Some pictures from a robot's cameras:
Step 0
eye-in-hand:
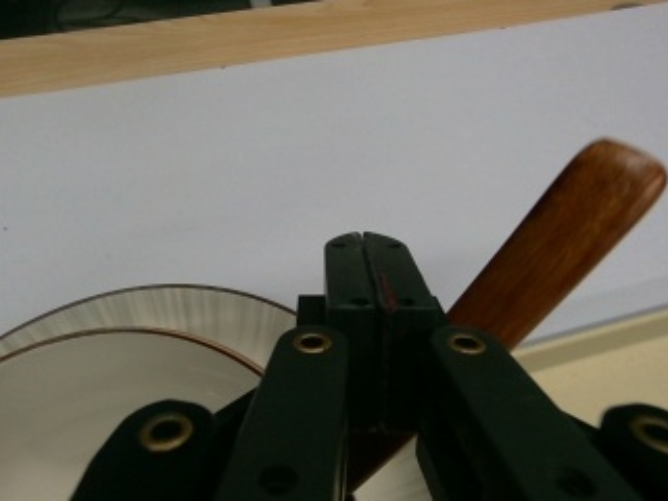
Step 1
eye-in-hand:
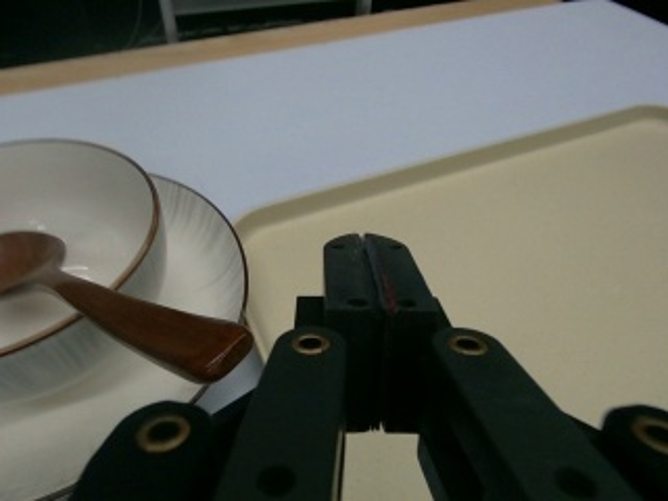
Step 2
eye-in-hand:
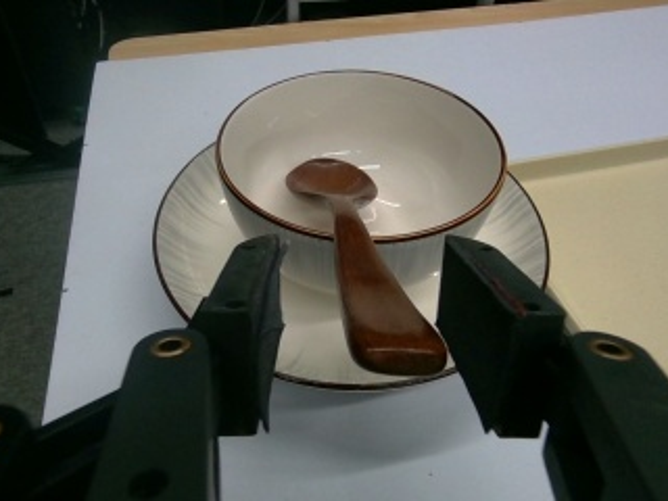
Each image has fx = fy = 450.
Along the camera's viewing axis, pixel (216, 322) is 2.9 inches out.
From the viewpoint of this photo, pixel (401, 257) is 8.1 inches away.
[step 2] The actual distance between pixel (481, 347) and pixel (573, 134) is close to 15.8 inches.
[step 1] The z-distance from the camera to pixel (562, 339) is 8.7 inches.
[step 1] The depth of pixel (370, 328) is 3.1 inches.
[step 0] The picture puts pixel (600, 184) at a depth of 3.0 inches.
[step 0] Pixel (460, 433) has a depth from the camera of 2.4 inches.
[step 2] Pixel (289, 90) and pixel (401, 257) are 5.2 inches apart.
